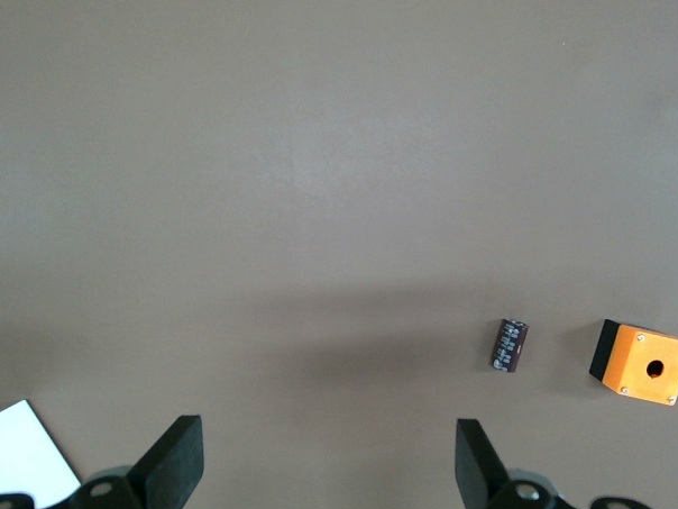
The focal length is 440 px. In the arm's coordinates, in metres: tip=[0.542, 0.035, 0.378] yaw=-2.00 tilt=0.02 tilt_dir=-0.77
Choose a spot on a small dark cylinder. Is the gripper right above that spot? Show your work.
Small dark cylinder: at (511, 345)
Going straight down, the gripper lands at: (348, 289)
Error right in the picture ≈ 0.199 m
Error up in the picture ≈ -0.069 m
Picture right, in the arm's axes = (cos(yaw), sin(yaw)) = (cos(-2.00), sin(-2.00)) = (-0.416, -0.909)
Picture up, in the arm's axes = (-sin(yaw), cos(yaw)) = (0.909, -0.416)
Move = error right × picture right + error up × picture up = 0.199 × (-0.416, -0.909) + (-0.069) × (0.909, -0.416) = (-0.146, -0.152) m
Target = tip + move = (0.542, 0.035) + (-0.146, -0.152) = (0.396, -0.117) m
Distance to move = √((-0.146)² + (-0.152)²) = 0.211 m
Lined up (within 0.02 m)? 0.211 ≥ 0.02, so no
